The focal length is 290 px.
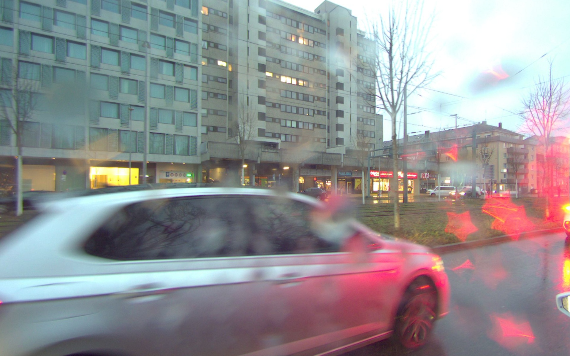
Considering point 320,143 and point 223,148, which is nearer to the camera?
point 223,148

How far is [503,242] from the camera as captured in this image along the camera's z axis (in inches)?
291

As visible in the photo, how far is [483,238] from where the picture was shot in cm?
741

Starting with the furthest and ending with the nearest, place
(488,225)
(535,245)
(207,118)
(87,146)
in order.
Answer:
1. (207,118)
2. (87,146)
3. (488,225)
4. (535,245)

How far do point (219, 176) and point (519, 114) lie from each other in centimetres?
4602

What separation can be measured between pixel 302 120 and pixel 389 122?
51977 millimetres

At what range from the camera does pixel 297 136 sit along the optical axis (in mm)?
58404

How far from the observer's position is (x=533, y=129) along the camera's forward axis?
13.2 metres

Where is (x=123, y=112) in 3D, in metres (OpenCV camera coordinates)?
(-18.24, -7.24, 32.54)

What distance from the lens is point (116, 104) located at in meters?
32.3

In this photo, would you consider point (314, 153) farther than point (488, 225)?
Yes

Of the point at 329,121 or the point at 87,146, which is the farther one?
the point at 329,121

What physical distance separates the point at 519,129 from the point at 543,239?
24.5ft

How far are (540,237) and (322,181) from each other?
46.1 meters

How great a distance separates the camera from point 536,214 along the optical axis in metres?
13.1

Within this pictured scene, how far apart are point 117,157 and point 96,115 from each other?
4.75 m

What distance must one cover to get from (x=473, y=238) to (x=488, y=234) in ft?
2.39

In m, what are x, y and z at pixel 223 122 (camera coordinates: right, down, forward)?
(-11.05, -9.56, 50.43)

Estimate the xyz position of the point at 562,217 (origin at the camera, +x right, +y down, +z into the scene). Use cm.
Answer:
(789, 103, 838)

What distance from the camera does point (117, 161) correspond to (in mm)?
33999

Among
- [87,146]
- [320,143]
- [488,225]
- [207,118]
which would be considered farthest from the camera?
[320,143]

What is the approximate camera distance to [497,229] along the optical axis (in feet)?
27.3

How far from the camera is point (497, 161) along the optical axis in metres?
80.0
